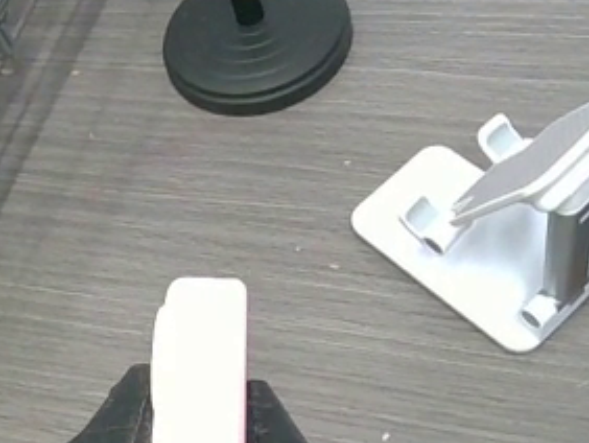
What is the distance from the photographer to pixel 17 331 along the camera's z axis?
16.20 inches

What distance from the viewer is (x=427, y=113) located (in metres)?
0.452

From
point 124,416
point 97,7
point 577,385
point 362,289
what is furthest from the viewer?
point 97,7

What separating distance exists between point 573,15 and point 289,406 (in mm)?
271

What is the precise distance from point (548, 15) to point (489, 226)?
0.491 feet

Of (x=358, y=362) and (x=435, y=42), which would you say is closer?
(x=358, y=362)

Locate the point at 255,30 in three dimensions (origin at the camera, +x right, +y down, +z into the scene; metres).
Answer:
(-0.023, -0.108, 0.479)

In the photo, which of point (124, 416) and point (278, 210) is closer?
point (124, 416)

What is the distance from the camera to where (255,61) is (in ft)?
1.539

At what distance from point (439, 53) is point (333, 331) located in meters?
0.180

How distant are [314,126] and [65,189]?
144 mm

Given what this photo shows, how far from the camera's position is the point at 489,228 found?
0.396 metres

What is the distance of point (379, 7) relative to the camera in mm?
503

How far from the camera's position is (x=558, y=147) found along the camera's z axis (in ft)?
0.971

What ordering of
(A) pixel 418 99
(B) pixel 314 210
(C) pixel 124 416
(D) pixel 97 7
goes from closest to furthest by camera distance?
(C) pixel 124 416
(B) pixel 314 210
(A) pixel 418 99
(D) pixel 97 7

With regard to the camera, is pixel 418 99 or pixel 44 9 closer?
pixel 418 99

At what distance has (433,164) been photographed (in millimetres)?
423

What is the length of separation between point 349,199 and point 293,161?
4.0 centimetres

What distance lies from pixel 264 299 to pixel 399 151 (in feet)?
0.358

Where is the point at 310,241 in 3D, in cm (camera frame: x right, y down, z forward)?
(0.7, 1.1, 41.7)

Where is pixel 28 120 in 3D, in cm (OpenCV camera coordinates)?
(-16.4, -6.2, 49.7)

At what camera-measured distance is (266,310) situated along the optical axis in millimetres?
398

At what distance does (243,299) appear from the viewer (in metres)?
0.125
